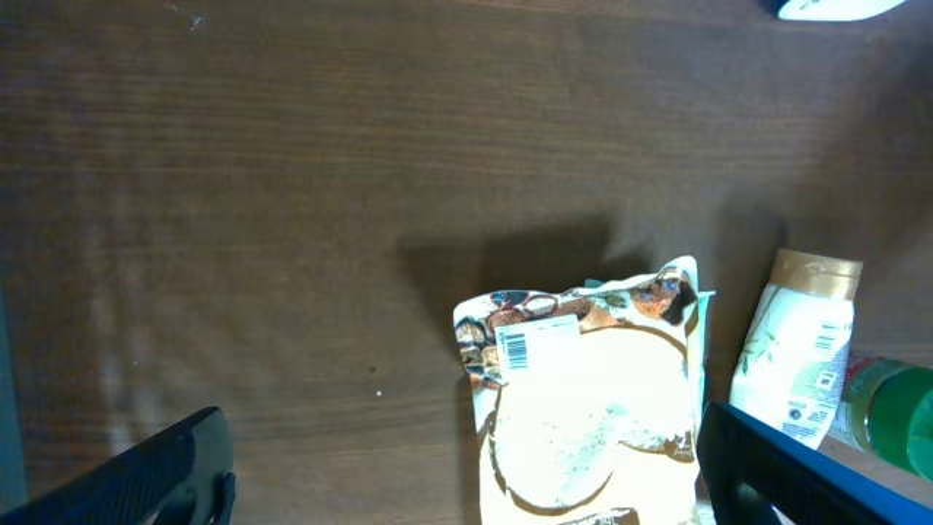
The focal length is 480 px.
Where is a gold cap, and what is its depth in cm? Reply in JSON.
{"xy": [821, 276], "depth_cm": 30.3}
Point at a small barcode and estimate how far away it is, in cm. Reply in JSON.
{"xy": [516, 349], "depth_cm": 28.0}
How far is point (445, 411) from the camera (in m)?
0.313
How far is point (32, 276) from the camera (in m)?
0.261
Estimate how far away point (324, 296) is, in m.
0.292
